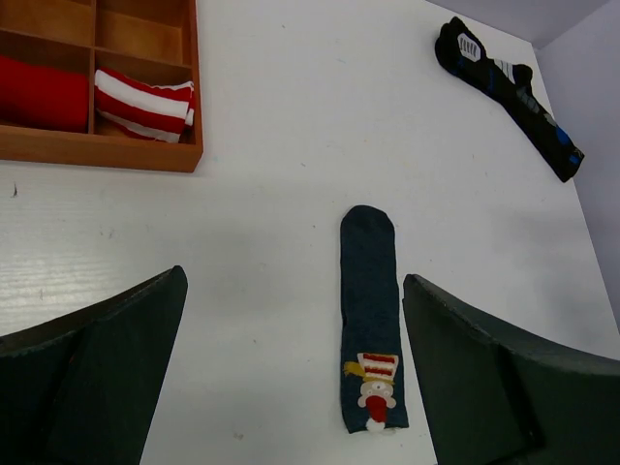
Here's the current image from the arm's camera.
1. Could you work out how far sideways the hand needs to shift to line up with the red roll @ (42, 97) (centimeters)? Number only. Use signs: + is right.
-20
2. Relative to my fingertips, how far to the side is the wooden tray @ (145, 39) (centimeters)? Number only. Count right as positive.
-17
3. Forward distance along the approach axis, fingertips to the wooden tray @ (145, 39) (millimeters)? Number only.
318
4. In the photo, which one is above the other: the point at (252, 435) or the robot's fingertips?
the robot's fingertips
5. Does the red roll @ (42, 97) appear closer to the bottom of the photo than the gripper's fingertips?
no
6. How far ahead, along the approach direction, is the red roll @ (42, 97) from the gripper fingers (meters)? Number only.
0.18
